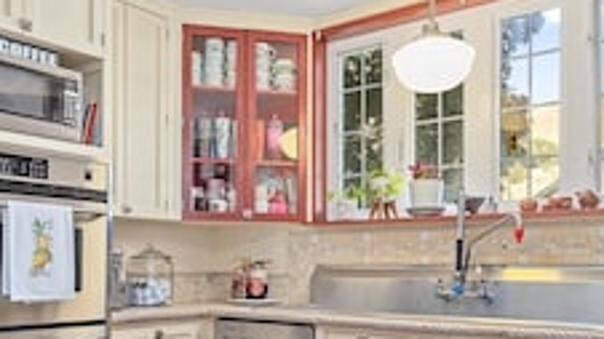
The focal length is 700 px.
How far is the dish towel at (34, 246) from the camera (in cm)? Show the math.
Edge pixels: (37, 202), (37, 302)
Actual span ≈ 37.2 cm
Apparent span = 302 - 202 = 100 px
Depth = focal length × actual span / apparent span = 700 × 37.2 / 100 = 260.4 cm
